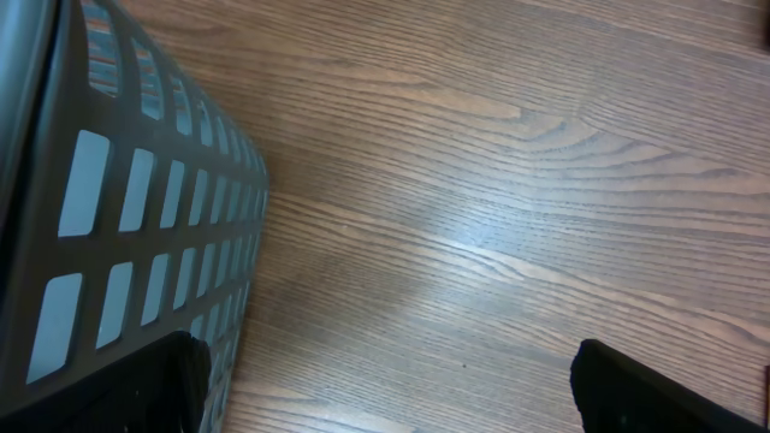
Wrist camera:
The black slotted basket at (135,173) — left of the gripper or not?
Yes

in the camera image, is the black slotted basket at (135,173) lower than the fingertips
No

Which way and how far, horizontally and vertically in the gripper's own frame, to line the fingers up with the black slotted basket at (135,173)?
Left 77 mm; up 32 mm

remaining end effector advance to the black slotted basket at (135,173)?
43 mm

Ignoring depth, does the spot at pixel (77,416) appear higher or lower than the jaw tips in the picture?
Lower

